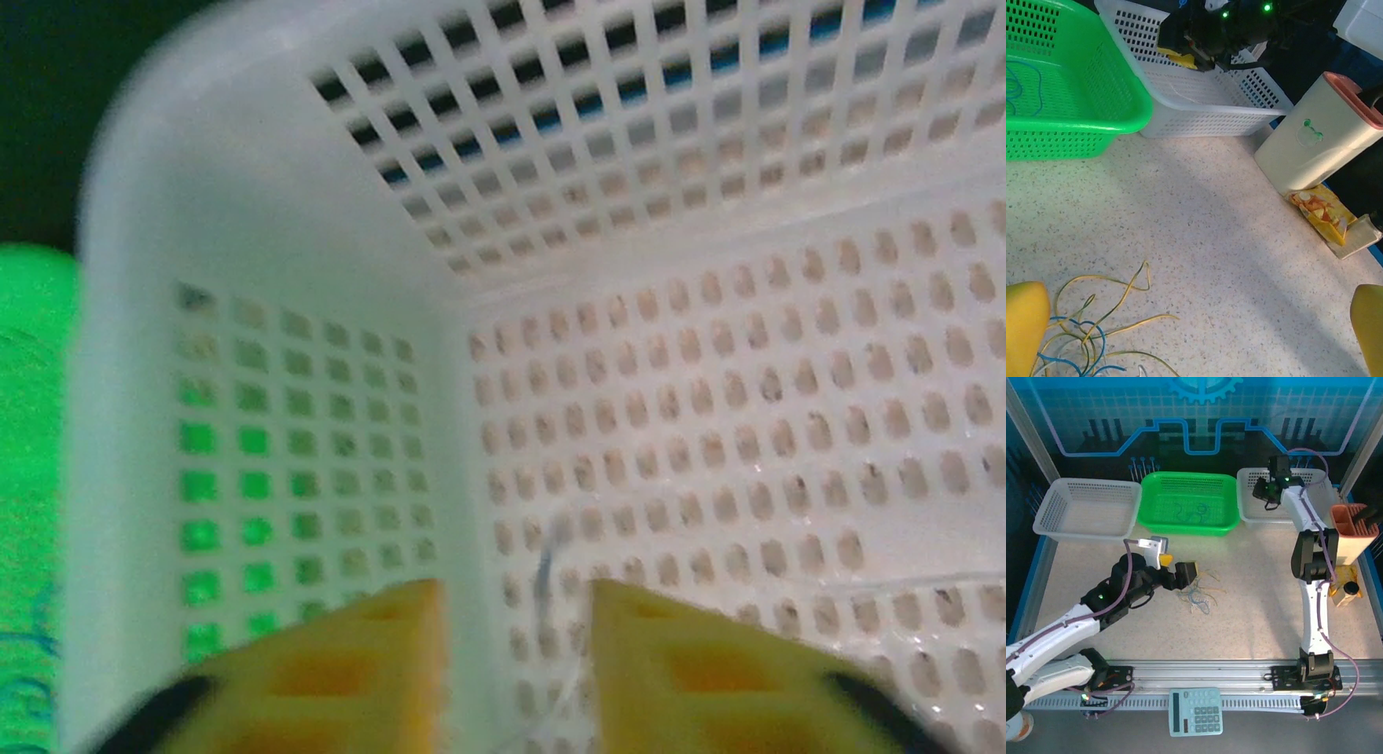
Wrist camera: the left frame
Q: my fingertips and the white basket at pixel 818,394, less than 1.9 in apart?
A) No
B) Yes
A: A)
